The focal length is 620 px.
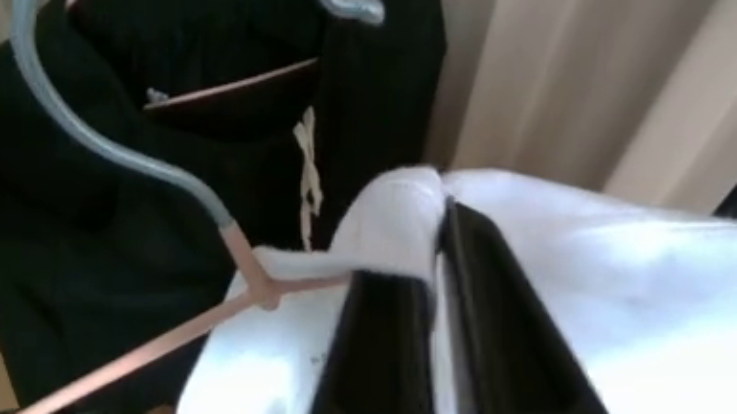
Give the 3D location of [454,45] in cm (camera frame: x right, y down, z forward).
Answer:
(8.8, -16.3, 62.9)

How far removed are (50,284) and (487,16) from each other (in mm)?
455

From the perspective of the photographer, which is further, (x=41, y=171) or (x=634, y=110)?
(x=634, y=110)

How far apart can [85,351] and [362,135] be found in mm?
324

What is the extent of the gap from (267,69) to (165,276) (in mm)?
198

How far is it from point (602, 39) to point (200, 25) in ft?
1.19

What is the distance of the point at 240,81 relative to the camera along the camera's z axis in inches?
19.84

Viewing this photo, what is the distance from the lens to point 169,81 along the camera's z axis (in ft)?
1.58

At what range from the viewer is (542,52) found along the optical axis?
1.991ft

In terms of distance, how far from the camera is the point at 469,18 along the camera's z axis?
60.3 cm

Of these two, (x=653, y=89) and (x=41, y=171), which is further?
(x=653, y=89)

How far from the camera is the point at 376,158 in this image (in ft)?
2.05

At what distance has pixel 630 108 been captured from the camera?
2.038ft

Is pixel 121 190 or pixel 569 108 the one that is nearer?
pixel 121 190

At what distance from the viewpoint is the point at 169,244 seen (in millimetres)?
520

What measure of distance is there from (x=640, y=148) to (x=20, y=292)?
60.6 cm

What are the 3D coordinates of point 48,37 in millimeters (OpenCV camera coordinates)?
(-201, -106, 397)

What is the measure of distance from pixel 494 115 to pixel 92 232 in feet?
1.39

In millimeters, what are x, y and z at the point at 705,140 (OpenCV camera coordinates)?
(349, -68, 624)

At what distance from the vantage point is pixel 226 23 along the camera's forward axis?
0.48 m

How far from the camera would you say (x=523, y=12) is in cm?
58.3
